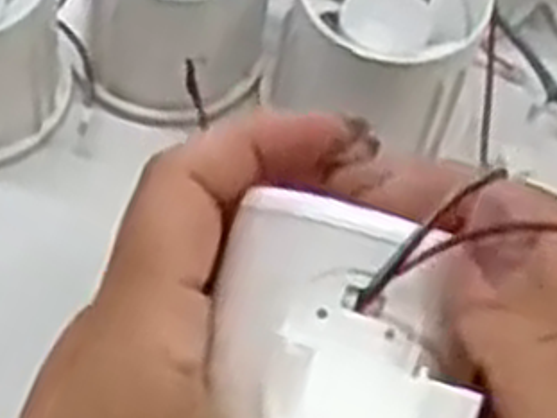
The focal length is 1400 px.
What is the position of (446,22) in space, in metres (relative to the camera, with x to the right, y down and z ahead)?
(0.044, -0.049, 0.382)

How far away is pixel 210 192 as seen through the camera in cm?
29.4

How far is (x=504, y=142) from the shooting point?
404 mm

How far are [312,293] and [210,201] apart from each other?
3.1cm

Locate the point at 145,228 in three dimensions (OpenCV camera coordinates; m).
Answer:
(-0.027, 0.004, 0.287)

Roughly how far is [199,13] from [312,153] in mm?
86

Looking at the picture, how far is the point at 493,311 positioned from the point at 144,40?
0.15 meters

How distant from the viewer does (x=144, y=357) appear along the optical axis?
0.27 metres

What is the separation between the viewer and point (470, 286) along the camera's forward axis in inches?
10.76

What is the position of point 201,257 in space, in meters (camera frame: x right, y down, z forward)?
(-0.016, 0.010, 0.289)

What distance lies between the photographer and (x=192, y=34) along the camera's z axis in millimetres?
377

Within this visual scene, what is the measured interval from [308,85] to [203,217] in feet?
0.30

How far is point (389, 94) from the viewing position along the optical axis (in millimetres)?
370

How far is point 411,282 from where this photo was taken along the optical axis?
280mm

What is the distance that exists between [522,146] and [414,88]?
0.05 m

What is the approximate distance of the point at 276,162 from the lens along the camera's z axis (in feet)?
0.99

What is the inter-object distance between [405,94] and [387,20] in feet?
0.08

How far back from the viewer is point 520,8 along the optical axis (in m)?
0.43
